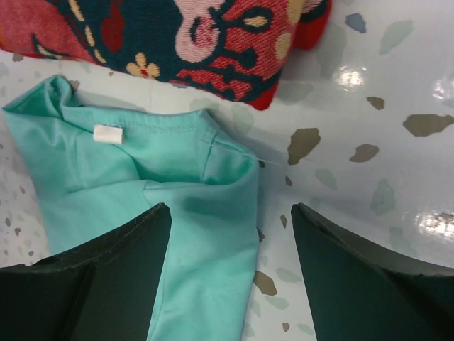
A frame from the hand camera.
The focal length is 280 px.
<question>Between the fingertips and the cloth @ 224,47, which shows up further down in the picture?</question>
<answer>The fingertips</answer>
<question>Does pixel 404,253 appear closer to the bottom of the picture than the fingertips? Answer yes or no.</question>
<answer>Yes</answer>
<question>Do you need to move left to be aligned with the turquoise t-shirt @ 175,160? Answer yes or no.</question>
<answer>Yes</answer>
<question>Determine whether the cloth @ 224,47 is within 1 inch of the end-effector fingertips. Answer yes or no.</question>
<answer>No</answer>
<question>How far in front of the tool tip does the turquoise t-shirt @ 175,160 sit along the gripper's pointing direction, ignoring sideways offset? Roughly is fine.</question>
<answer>5 centimeters</answer>
